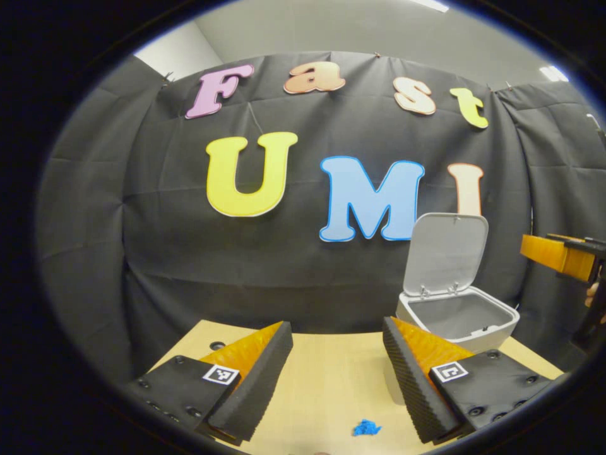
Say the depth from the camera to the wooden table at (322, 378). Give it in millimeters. 419 mm
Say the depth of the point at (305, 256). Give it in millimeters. 731 mm
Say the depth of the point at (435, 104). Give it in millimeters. 672 mm
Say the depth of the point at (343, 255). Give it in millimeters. 723 mm
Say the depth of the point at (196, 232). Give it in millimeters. 750 mm
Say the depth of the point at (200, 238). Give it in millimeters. 750 mm
